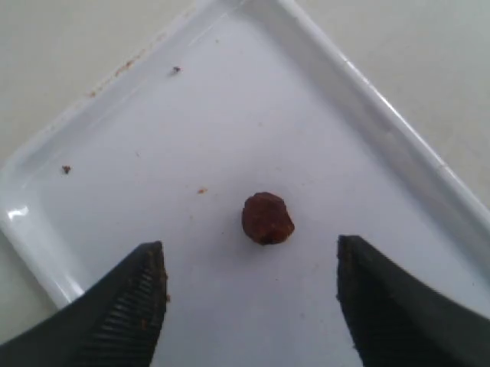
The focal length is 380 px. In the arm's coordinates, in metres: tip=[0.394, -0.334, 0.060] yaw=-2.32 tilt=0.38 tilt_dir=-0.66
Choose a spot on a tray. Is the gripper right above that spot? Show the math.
Tray: pixel (266, 110)
Going straight down, the gripper lands at: (250, 235)
Gap right in the picture ≈ 0.007 m
Gap up in the picture ≈ 0.064 m
Picture right, in the arm's axes = (cos(yaw), sin(yaw)) = (cos(-2.32), sin(-2.32)) = (-0.681, -0.732)
Picture up, in the arm's axes = (-sin(yaw), cos(yaw)) = (0.732, -0.681)
Move = gap right · picture right + gap up · picture up = 0.007 · (-0.681, -0.732) + 0.064 · (0.732, -0.681) = (0.042, -0.049) m
New position = tip + move = (0.394, -0.334) + (0.042, -0.049) = (0.436, -0.383) m
Distance to move = √(0.042² + (-0.049)²) = 0.065 m
Lined up (within 0.02 m)? 0.065 ≥ 0.02, so no
